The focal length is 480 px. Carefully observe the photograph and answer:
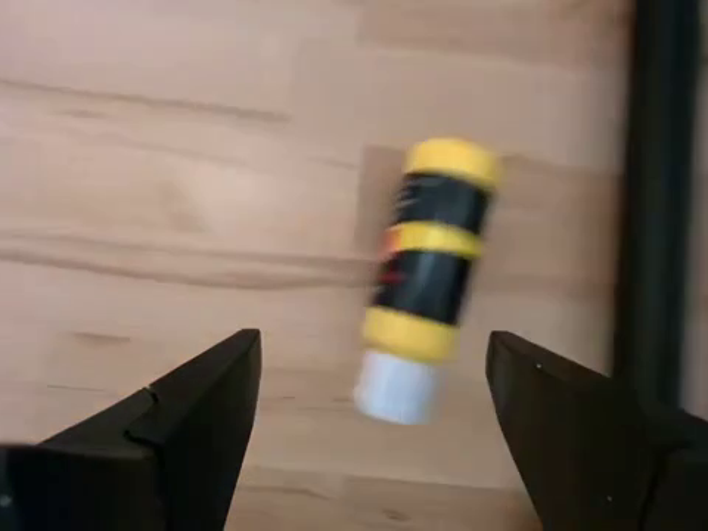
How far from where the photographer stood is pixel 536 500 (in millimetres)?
87

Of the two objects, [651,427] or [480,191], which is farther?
[480,191]

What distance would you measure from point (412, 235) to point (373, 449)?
0.087 metres

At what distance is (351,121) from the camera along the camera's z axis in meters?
0.198

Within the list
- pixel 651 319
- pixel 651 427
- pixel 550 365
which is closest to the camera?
pixel 651 427

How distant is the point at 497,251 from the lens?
7.81 inches

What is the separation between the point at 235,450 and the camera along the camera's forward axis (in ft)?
0.283

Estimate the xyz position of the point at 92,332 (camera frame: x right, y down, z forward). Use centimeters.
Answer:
(-10.4, 2.7, 18.4)

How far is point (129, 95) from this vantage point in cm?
19.2

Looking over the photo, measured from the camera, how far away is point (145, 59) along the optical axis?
7.61 inches

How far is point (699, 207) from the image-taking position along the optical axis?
201 mm

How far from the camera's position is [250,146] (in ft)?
0.636

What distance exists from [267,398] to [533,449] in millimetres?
122

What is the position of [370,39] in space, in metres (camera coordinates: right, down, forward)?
(0.007, -0.095, 0.201)

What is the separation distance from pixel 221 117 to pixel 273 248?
0.191 ft

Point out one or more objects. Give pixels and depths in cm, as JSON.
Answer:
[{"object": "yellow paint bottle", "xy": [425, 273], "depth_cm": 16.3}, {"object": "black frame rail", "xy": [654, 221], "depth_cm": 19.2}]

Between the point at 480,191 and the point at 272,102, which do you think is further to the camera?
the point at 272,102

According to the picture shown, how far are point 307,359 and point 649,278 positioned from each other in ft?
0.449
